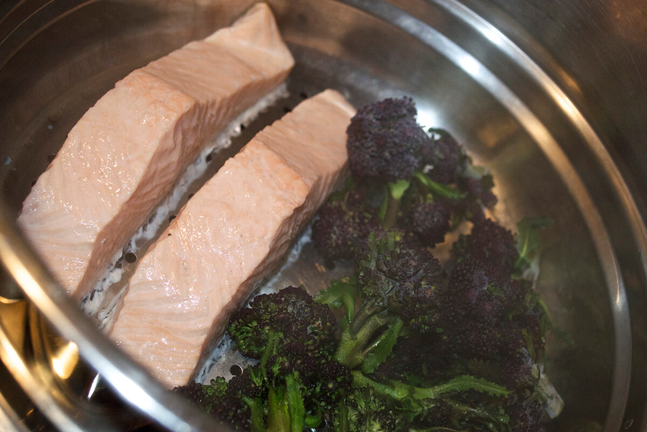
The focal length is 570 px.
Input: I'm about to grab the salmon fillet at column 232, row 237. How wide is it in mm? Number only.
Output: 42
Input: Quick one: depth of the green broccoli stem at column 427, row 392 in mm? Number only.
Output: 217
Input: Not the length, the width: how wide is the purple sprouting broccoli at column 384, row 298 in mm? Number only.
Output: 43
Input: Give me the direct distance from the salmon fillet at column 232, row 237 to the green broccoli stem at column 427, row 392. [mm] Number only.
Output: 96
